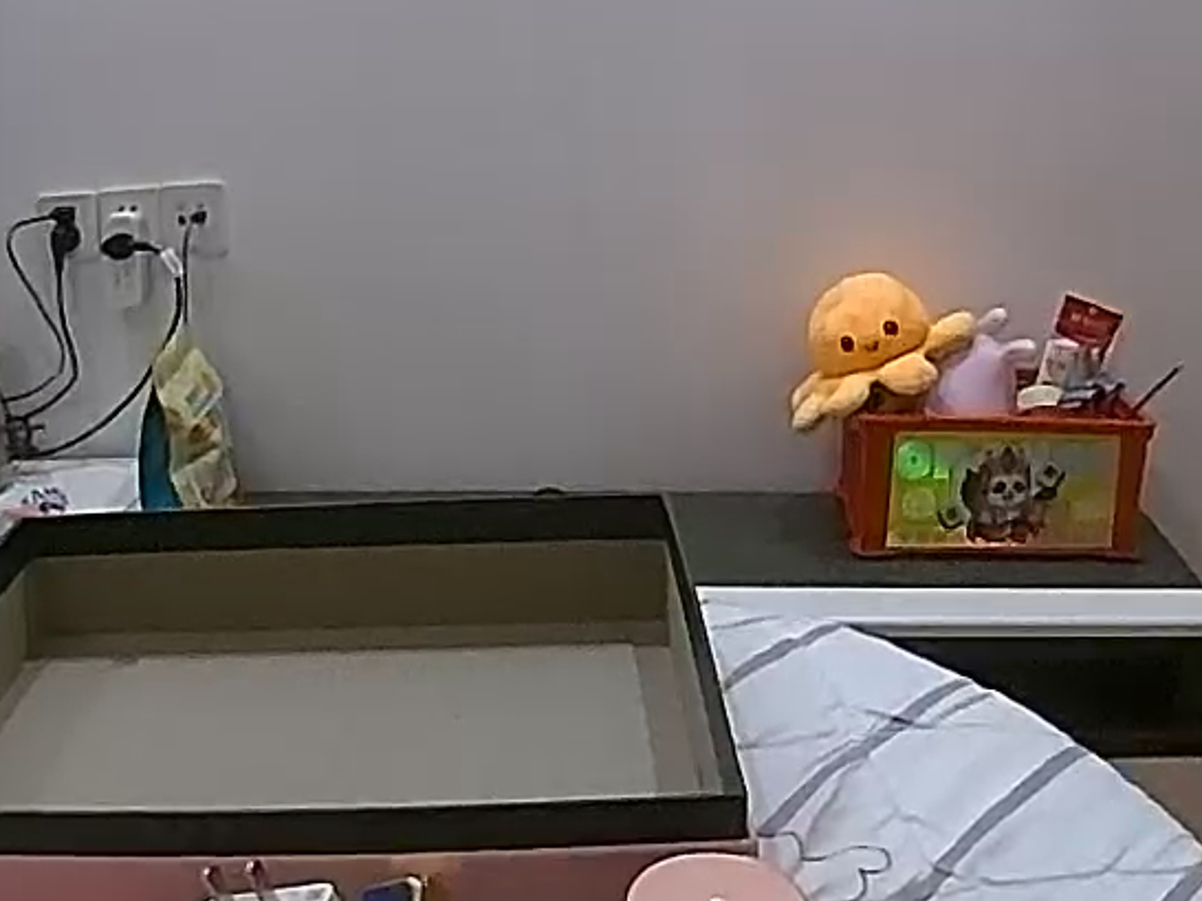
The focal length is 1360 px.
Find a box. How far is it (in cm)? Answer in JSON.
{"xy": [925, 479], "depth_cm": 140.6}
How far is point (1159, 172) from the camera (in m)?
1.466
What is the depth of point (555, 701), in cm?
50.9
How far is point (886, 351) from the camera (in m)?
1.391
